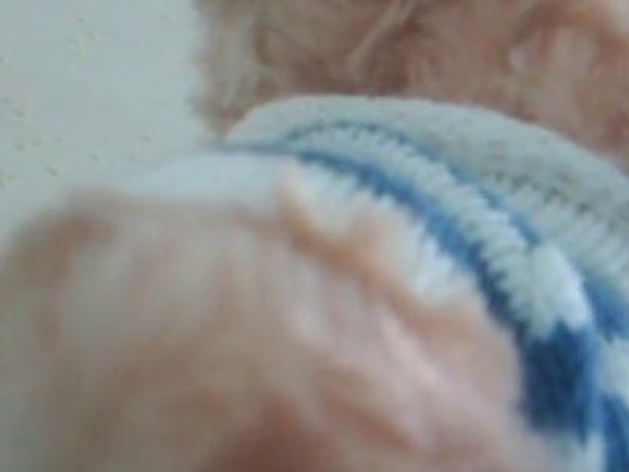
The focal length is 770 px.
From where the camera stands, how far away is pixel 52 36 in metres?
0.286

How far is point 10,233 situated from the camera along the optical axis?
0.816 feet

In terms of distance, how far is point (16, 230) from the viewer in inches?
9.85

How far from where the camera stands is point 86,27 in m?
0.295

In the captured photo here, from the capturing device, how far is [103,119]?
28.2 centimetres

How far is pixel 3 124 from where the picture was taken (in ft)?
0.864

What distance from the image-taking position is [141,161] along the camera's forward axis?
11.09 inches

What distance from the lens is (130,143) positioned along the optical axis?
283 mm
